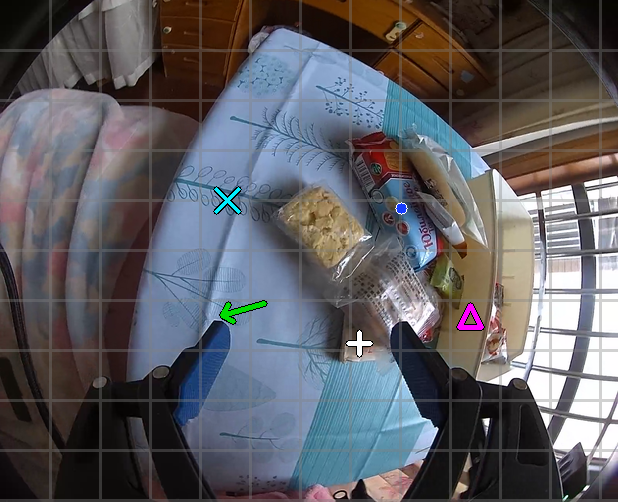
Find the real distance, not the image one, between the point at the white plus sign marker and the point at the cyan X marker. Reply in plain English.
Somewhere around 201 millimetres.
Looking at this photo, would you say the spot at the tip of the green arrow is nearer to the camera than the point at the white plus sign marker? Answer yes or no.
yes
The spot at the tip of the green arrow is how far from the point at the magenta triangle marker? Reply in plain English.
roughly 306 millimetres
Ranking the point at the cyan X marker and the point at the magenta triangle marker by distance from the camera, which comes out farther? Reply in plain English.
Farther: the point at the magenta triangle marker
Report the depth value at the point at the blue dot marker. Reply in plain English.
Around 241 millimetres.
